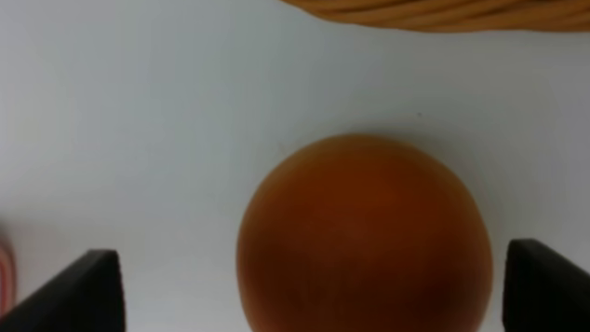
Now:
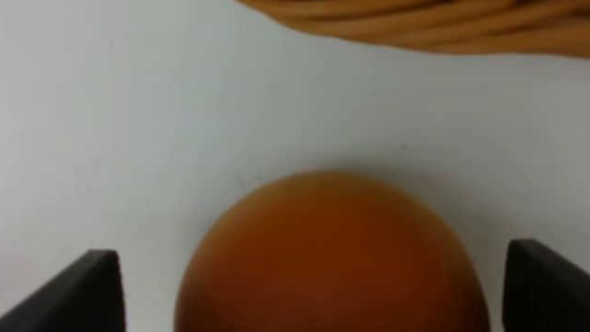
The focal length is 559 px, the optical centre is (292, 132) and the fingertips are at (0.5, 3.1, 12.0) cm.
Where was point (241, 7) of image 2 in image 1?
[282, 4]
